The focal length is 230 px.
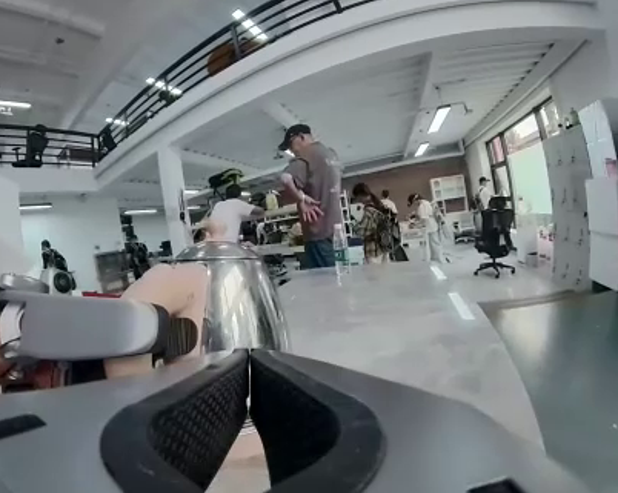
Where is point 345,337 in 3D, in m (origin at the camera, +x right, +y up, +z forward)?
(0.087, -0.205, 0.527)

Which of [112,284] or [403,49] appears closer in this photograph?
[403,49]

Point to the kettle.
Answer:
[231,289]

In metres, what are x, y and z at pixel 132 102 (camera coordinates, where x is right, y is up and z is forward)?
(-2.854, 2.509, 2.777)

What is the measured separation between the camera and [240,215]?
2.229 metres

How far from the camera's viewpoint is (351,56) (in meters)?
1.760

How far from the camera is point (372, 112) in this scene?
358.3cm

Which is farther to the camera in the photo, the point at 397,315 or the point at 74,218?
the point at 74,218

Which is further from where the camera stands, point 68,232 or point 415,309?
point 68,232

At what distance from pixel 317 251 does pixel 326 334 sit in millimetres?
1039

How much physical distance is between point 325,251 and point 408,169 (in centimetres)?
493.6

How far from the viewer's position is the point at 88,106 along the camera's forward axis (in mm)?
3377

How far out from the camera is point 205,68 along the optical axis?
2445mm

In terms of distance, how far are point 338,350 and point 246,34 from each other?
3.434 metres

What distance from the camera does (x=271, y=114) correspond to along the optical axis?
272.8 cm

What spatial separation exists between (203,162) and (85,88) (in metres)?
3.902

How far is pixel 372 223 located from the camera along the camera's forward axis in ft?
8.902

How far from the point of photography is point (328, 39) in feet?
5.757
